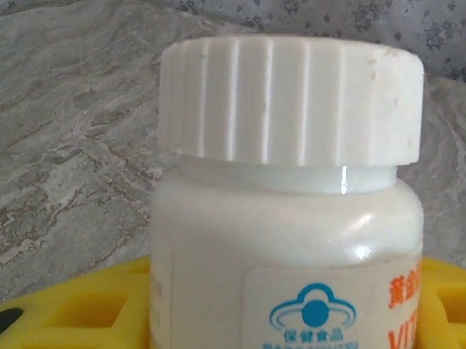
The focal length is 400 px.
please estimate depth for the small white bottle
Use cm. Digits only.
4.6
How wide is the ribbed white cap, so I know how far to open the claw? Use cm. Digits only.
1.5
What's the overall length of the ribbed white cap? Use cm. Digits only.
3.7
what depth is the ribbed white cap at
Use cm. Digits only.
4.6
